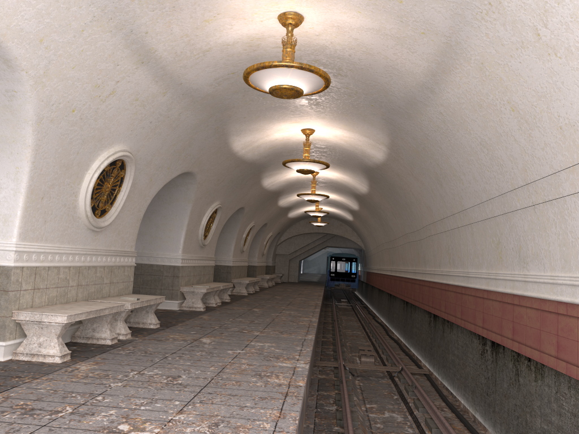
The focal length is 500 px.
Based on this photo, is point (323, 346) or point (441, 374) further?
point (323, 346)

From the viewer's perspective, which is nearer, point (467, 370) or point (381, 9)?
point (381, 9)

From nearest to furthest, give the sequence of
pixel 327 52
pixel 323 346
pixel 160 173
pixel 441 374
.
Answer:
1. pixel 327 52
2. pixel 160 173
3. pixel 441 374
4. pixel 323 346

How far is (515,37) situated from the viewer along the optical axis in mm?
4222

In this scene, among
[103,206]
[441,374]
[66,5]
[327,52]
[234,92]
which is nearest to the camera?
[66,5]

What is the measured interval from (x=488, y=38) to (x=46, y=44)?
400 cm

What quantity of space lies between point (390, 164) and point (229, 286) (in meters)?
5.79

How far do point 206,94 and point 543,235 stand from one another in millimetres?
4926

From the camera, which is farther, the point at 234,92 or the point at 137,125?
the point at 234,92

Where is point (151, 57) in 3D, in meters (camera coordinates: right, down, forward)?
(-1.60, -1.85, 5.82)

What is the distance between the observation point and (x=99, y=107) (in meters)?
5.87

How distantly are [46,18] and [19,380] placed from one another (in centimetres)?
318

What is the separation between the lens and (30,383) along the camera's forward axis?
14.3 ft

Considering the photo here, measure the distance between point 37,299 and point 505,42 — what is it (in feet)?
18.2

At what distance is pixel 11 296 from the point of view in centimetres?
527

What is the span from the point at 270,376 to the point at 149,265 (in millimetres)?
6763

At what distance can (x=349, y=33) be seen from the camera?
596 cm

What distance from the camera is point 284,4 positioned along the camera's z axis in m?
5.50

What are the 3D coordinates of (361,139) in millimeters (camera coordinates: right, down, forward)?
(1473, -1601, 10328)

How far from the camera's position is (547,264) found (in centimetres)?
523

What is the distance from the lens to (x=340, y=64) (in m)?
6.93

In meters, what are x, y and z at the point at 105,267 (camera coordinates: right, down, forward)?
(-2.74, 0.74, 7.45)

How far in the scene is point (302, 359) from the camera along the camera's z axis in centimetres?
622
